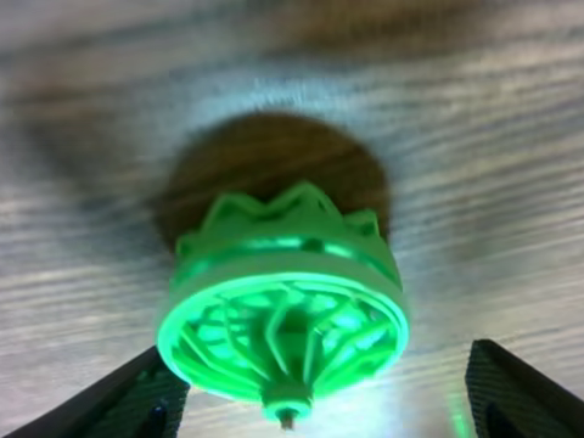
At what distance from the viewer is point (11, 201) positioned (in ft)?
0.273

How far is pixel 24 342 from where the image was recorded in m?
0.122

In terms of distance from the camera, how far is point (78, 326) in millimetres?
117

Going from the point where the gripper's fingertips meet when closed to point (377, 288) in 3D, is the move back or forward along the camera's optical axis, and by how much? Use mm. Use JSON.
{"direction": "back", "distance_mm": 24}

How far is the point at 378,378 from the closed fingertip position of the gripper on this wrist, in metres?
0.067

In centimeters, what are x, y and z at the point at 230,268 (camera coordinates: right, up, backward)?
(-1.0, -0.9, -6.9)

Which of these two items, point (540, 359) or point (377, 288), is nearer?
point (377, 288)

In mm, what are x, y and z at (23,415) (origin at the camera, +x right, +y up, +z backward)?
(-103, -76, -160)

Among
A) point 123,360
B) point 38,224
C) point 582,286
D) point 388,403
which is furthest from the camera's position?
point 388,403

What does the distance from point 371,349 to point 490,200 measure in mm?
43

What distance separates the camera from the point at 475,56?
0.207ft

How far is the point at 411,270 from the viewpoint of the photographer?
103mm

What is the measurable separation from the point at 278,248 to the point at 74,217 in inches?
1.84

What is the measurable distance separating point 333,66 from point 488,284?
0.080 m

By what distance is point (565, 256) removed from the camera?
10.1 cm

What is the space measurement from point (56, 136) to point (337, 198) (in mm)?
54

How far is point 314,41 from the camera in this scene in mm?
61

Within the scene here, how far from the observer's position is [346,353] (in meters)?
0.080

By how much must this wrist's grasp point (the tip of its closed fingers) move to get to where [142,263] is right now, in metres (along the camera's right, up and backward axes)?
(-0.043, 0.024, -0.003)

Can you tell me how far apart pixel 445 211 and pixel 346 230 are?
28mm

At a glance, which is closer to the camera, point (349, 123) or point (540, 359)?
point (349, 123)

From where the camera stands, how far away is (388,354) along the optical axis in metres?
0.081

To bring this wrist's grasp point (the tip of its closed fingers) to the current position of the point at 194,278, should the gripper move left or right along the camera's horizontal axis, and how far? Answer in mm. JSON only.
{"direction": "left", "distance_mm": 24}

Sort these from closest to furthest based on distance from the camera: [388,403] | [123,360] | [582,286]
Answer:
[582,286] < [123,360] < [388,403]

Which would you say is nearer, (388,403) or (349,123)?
(349,123)

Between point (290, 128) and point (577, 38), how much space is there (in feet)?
0.165

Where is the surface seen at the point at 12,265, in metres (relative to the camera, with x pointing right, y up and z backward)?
(-0.065, -0.011, -0.097)
